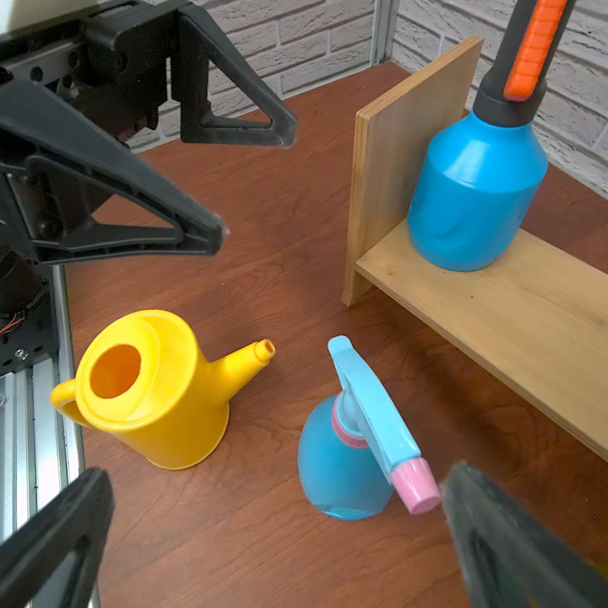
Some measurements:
### Find the left/right offset of the blue pump sprayer @ [368, 437] relative to the tips of the gripper. Answer in inches.
About 1.4 inches to the right, I think.

### fingertips to the yellow watering can @ [146, 390] under 3.3 inches? (yes/no)
no

### Is the blue pump sprayer @ [368, 437] beyond where the jaws end up after a 1 inch advance along their pointing direction? (yes/no)
yes

